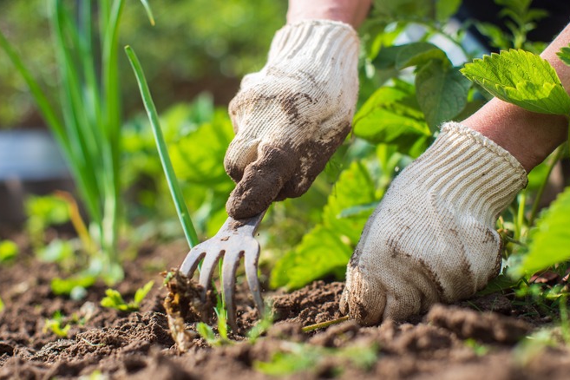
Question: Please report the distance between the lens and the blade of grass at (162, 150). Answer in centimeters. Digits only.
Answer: 78.7

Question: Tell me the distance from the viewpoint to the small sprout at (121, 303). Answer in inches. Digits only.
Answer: 33.4

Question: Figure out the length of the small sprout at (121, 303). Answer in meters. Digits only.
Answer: 0.047

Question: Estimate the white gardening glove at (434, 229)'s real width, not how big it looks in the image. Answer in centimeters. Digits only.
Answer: 10.5

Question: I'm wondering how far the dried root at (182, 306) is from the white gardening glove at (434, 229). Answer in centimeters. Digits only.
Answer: 19.8

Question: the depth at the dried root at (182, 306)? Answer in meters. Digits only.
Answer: 0.683

